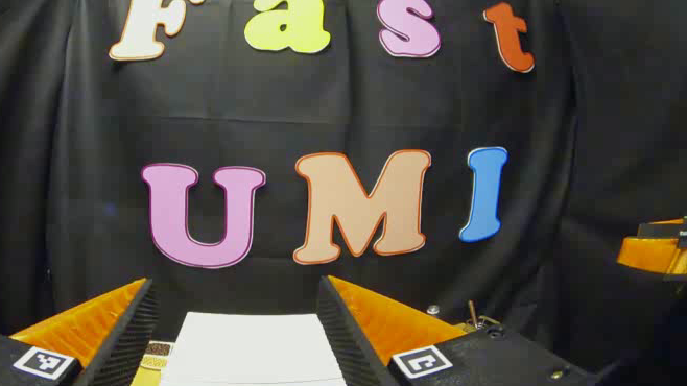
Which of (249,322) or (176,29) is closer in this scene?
(249,322)

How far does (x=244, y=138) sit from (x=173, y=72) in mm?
272

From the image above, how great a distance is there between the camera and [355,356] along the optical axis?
0.110 metres

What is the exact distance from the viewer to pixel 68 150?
25.02 inches

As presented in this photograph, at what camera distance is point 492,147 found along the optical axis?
854 mm

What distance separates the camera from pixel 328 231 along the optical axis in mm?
761

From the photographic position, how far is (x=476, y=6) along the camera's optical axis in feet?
2.804

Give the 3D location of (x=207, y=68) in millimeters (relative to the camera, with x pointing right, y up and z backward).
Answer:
(-320, 341, -701)

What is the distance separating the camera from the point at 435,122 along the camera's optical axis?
812 millimetres

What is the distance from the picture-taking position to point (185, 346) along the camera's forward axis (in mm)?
441

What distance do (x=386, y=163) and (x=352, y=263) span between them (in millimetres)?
277

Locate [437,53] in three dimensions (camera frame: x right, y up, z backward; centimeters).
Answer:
(28.1, 39.8, -81.3)

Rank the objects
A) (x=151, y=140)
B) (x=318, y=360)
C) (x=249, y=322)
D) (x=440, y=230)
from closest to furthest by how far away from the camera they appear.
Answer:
(x=318, y=360) < (x=249, y=322) < (x=151, y=140) < (x=440, y=230)

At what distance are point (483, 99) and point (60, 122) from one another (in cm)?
116.3

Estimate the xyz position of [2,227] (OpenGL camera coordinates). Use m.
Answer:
(-0.753, -0.152, -0.470)

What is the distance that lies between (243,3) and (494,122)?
0.781 m

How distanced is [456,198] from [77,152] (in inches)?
39.19

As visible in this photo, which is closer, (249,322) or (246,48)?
(249,322)

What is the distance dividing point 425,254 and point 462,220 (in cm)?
13.9

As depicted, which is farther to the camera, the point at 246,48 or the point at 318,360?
the point at 246,48

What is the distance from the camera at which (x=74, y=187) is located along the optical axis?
2.113 feet

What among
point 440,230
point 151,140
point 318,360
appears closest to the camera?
point 318,360

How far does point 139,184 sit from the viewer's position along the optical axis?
68.7 cm
